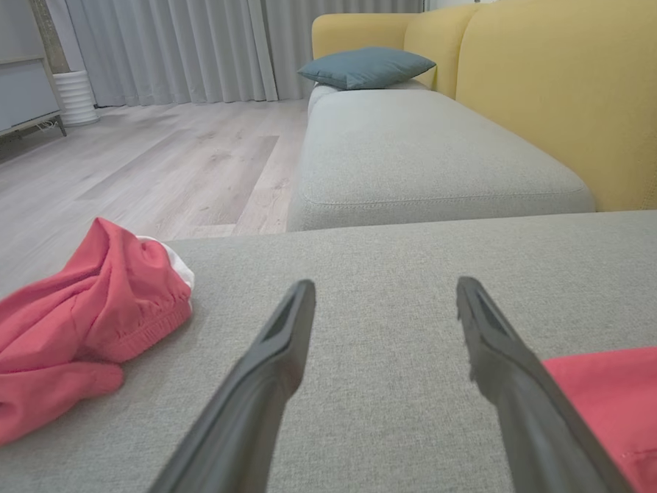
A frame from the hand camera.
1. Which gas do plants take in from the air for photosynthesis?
Plants take in carbon dioxide for photosynthesis.
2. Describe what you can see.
My two gripper fingers point over a grey sofa seat with reddish-pink fabric on either side, and beyond it are a yellow backrest, a blue cushion, a pale wood-look floor and grey curtains.
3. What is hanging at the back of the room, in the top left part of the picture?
Those are long grey curtains.
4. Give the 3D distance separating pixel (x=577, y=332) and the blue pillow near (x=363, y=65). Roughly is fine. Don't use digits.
one hundred sixty centimetres
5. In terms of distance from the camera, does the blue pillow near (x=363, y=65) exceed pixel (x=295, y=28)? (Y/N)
N
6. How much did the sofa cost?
I can't tell what the sofa cost from a photo.
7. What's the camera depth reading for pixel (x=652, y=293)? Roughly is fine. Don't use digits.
twenty-six centimetres
